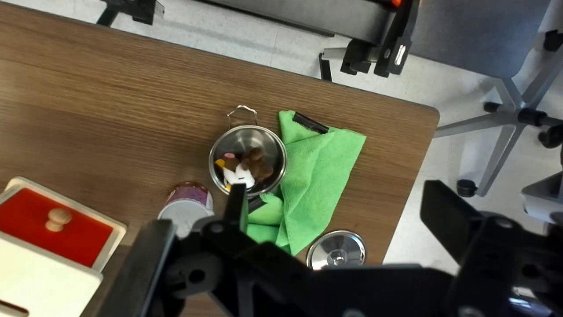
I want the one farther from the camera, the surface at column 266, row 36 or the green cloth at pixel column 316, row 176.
The surface at column 266, row 36 sits farther back.

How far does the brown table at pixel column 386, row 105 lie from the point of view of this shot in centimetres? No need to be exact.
Approximately 44 centimetres.

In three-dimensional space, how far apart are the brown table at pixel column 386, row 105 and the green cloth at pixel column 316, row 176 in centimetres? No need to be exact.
Looks like 14 centimetres.

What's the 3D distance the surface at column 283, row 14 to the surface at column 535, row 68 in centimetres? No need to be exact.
The distance is about 127 centimetres.

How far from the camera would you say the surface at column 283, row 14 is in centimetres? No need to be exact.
Estimated at 37 centimetres.

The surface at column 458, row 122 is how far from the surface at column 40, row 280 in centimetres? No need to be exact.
They're about 122 centimetres apart.

